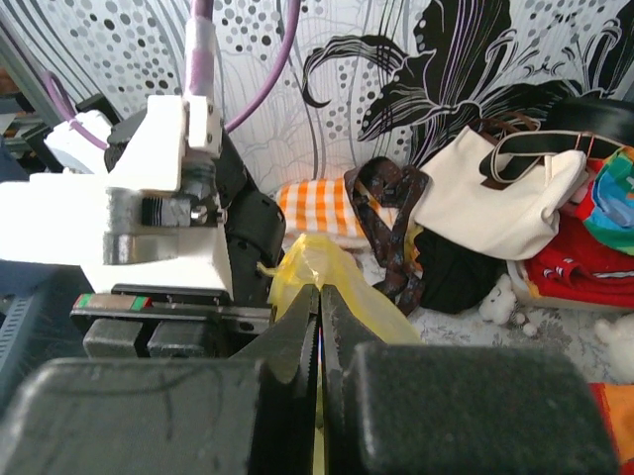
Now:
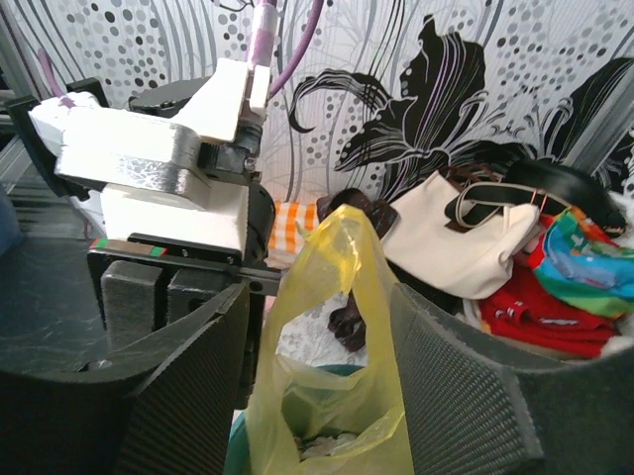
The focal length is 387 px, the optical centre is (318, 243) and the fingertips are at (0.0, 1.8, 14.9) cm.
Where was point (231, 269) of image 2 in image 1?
[214, 315]
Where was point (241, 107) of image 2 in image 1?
[182, 147]
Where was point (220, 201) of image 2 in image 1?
[191, 244]
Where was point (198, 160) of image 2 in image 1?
[142, 219]
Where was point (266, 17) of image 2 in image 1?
[200, 33]
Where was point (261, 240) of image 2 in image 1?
[265, 257]
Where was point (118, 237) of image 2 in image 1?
[103, 289]
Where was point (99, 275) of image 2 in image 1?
[83, 336]
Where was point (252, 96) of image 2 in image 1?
[190, 134]
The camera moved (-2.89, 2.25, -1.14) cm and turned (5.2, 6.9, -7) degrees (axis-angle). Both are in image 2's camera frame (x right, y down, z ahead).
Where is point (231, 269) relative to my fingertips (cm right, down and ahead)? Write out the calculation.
Match in image 1: (214, 315)
Lens distortion: small
With the camera's turn undone = (214, 315) rotated by (-5.2, -6.9, 7) degrees = (149, 339)
Shift in x = 149 - 231 = -82 px
Pixels from centre = 149 - 318 = -169 px
Depth = (focal length · move right - pixels from centre · move ahead) / shift = (387 · (-2.89) - (-169) · (-1.14)) / (-82) = (-1118.43 - 192.66) / (-82) = -1311.09 / (-82) = 16.0 cm
Right of the camera = (x - centre x) · depth / focal length = (231 - 318) · 16.0 / 387 = -3.6 cm
Down from the camera = (y - centre y) · depth / focal length = (269 - 243) · 16.0 / 387 = 1.1 cm
From the fingertips = (right, down, depth) - fingertips = (-3.6, 1.1, 16.0) - (0.0, 1.8, 14.9) = (-3.6, -0.7, 1.1) cm
Between the fingers? maybe
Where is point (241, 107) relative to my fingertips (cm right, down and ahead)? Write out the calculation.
Match in image 1: (182, 147)
Lens distortion: small
With the camera's turn undone = (182, 147) rotated by (-5.2, -6.9, 7) degrees = (142, 161)
Shift in x = 142 - 241 = -99 px
Pixels from centre = 142 - 318 = -176 px
Depth = (focal length · move right - pixels from centre · move ahead) / shift = (387 · (-2.89) - (-176) · (-1.14)) / (-99) = (-1118.43 - 200.64) / (-99) = -1319.07 / (-99) = 13.3 cm
Right of the camera = (x - centre x) · depth / focal length = (241 - 318) · 13.3 / 387 = -2.6 cm
Down from the camera = (y - centre y) · depth / focal length = (107 - 243) · 13.3 / 387 = -4.7 cm
From the fingertips = (right, down, depth) - fingertips = (-2.6, -4.7, 13.3) - (0.0, 1.8, 14.9) = (-2.6, -6.5, -1.6) cm
Between the fingers? no
